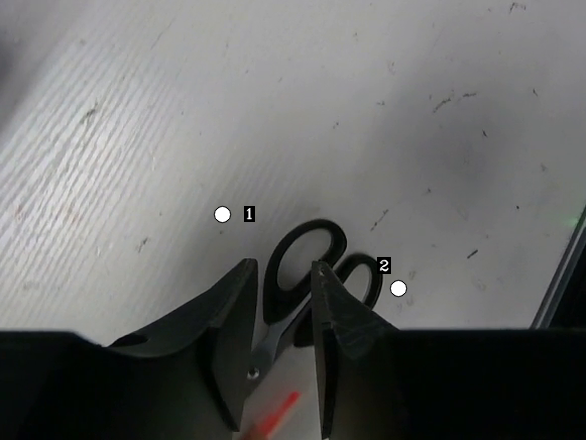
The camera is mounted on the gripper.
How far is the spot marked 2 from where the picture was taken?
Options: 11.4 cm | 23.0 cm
23.0 cm

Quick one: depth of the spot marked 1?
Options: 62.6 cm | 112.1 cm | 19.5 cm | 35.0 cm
19.5 cm

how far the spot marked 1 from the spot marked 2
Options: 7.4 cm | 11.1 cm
11.1 cm

